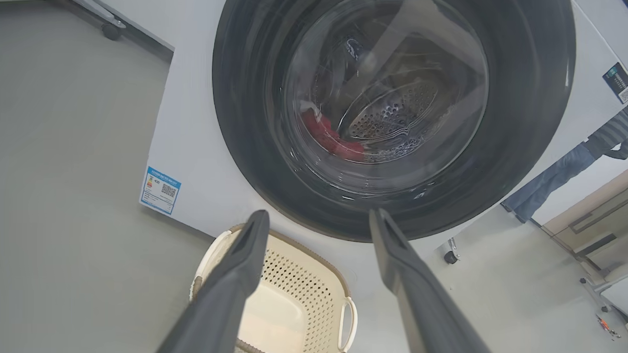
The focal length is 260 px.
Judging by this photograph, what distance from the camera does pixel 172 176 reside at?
0.471 meters

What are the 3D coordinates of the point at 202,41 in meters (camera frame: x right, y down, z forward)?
(-0.146, -0.177, 0.331)

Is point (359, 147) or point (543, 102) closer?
point (543, 102)

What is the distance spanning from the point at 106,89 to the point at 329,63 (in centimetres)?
68.7

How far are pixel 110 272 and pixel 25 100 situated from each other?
47.1 cm

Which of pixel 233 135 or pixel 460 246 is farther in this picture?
pixel 460 246

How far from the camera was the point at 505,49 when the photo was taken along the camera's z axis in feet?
0.980

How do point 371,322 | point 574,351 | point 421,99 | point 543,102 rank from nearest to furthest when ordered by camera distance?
1. point 543,102
2. point 421,99
3. point 371,322
4. point 574,351

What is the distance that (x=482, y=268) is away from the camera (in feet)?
4.278

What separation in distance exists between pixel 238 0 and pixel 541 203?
3214 mm

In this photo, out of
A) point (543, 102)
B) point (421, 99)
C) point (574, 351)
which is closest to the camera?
point (543, 102)

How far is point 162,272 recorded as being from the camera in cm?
47.5

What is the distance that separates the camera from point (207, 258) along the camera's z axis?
15.23 inches

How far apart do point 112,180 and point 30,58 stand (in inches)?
18.18

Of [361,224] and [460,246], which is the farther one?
[460,246]

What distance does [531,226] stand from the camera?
2.699m

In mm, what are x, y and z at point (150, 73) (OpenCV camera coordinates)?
(-560, -353, 863)

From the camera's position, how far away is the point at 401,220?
434 millimetres

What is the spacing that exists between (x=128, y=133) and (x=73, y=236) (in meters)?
0.307

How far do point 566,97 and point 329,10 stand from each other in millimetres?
298

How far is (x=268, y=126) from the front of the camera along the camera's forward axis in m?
0.384

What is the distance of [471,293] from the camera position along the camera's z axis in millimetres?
1076

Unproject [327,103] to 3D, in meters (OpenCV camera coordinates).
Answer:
(0.022, -0.125, 0.442)
